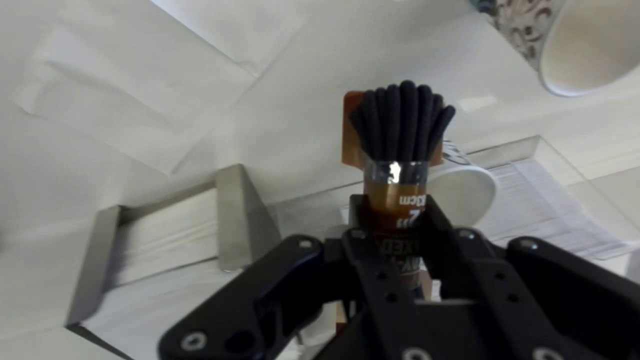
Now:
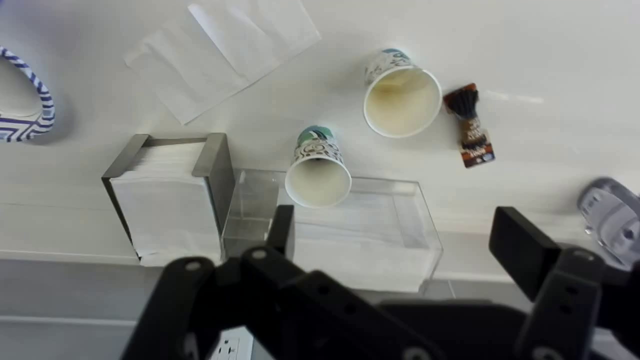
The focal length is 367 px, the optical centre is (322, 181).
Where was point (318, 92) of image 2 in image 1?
[379, 49]
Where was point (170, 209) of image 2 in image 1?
hidden
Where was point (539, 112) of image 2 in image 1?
out of view
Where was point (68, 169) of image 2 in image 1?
[22, 287]
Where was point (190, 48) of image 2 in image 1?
[132, 42]
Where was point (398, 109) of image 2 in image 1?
[571, 37]
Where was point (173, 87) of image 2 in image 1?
[128, 122]
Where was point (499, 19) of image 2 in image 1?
out of view
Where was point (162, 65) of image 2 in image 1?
[93, 91]
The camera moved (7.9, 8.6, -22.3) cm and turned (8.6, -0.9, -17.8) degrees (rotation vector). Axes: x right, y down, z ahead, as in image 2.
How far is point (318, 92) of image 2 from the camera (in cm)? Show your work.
In image 1: (379, 49)
Lens distortion: small
With the camera's turn undone = (379, 49) rotated by (-8.6, 0.9, 17.8) degrees = (411, 131)
Disparity in x = 411 − 318 = 93 px
Pixels from centre = 411 − 322 = 89 px
Depth = (focal length × move right − pixels from centre × move ahead) / disparity = (367 × 7.9 − 89 × (-22.3)) / 93 = (2899.3 − (-1984.7)) / 93 = 4884 / 93 = 52.5 cm
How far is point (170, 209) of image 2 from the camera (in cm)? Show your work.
In image 1: hidden, so can't triangulate
Depth ≈ 50.1 cm
